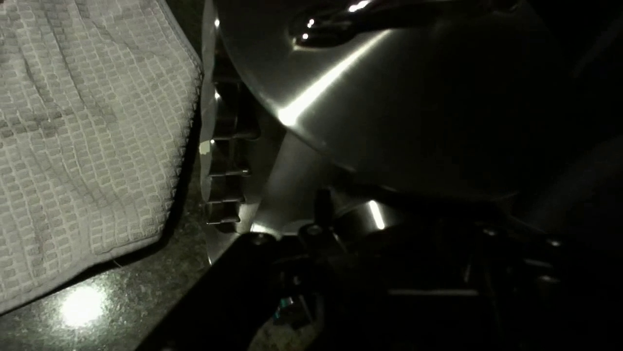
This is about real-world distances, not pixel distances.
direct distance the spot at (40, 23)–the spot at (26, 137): 6.4 in
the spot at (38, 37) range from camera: 18.2 in
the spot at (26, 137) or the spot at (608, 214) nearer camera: The spot at (608, 214)
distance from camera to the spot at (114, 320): 14.9 in
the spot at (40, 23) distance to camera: 18.4 in
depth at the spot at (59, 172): 16.2 in
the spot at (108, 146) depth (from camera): 17.1 in
